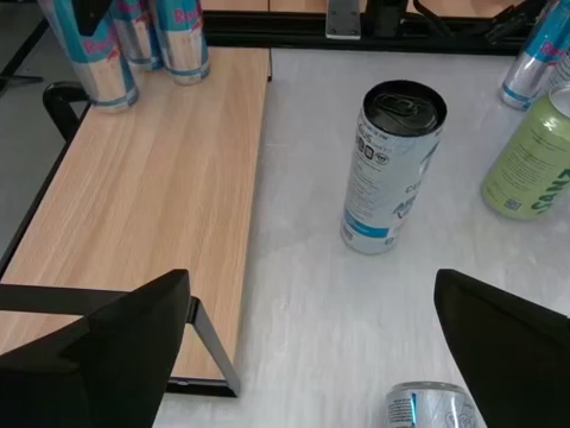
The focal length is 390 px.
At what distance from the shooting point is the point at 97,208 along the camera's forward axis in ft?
1.10

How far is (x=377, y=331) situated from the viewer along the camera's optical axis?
1.062 feet

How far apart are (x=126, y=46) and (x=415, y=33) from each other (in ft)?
1.33

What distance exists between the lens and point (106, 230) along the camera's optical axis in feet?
1.06

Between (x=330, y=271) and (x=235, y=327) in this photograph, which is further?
(x=330, y=271)

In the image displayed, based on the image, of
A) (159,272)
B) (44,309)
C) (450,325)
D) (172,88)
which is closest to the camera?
(450,325)

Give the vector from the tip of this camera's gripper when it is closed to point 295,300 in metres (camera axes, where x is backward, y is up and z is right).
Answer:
(-0.229, -0.056, 0.002)

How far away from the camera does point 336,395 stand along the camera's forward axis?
29.3cm

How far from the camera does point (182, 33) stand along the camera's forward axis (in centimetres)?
39.5

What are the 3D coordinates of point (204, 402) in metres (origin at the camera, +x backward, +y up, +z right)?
(-0.289, -0.144, -0.062)

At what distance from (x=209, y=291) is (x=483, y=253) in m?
0.26

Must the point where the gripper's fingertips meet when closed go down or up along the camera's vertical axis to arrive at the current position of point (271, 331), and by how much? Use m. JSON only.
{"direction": "down", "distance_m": 0.078}

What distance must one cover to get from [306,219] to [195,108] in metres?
0.17

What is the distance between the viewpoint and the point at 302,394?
29.4cm

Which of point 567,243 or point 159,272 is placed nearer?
point 159,272

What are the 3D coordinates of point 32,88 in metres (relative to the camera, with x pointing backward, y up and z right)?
(-1.862, 0.624, -1.257)

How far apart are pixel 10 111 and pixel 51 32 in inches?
27.09

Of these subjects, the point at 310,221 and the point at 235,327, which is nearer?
the point at 235,327

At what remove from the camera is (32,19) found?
2250 mm

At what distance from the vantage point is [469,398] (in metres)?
0.25

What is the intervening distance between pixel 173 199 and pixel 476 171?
0.33 meters

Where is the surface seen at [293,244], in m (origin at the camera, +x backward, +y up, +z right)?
(-0.372, -0.029, 0.008)

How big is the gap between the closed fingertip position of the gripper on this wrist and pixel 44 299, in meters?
0.11

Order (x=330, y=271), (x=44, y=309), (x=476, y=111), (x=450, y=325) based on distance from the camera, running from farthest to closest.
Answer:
(x=476, y=111), (x=330, y=271), (x=44, y=309), (x=450, y=325)

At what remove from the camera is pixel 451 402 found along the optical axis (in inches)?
9.43

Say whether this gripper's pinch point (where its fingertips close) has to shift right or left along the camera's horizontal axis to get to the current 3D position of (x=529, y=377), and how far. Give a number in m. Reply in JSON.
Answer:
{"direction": "right", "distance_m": 0.039}
